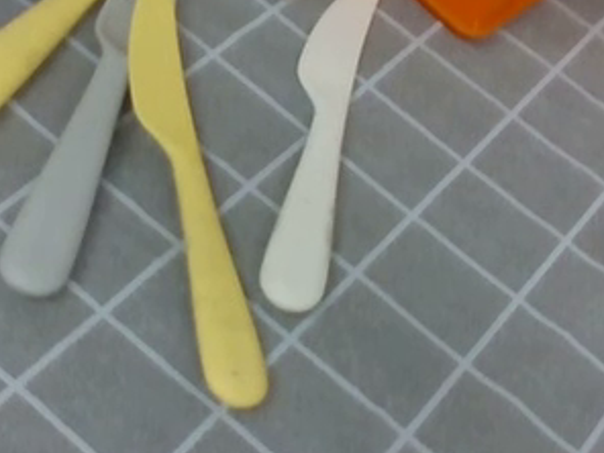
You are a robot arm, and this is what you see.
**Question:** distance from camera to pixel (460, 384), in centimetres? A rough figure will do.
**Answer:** 42 centimetres

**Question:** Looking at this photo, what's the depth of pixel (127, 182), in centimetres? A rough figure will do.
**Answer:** 42 centimetres

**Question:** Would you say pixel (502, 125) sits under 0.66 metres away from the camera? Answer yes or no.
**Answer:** yes

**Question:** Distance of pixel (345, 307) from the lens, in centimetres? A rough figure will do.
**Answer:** 42 centimetres

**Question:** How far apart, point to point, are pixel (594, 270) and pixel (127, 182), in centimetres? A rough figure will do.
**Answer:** 18 centimetres

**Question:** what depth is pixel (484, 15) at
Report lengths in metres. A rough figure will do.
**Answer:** 0.52 metres

